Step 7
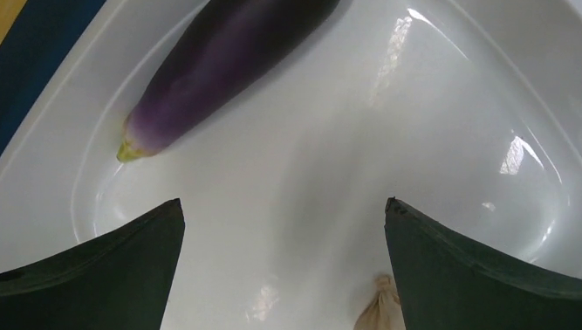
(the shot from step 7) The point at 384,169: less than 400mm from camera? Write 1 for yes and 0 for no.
1
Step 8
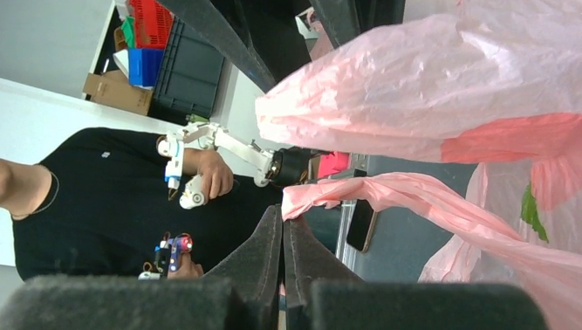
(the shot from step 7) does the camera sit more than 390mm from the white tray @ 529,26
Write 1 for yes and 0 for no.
0
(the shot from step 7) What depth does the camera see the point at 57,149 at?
237mm.
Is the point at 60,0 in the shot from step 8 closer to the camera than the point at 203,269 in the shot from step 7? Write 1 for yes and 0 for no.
0
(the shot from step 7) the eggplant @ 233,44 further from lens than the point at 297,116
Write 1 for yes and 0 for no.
0
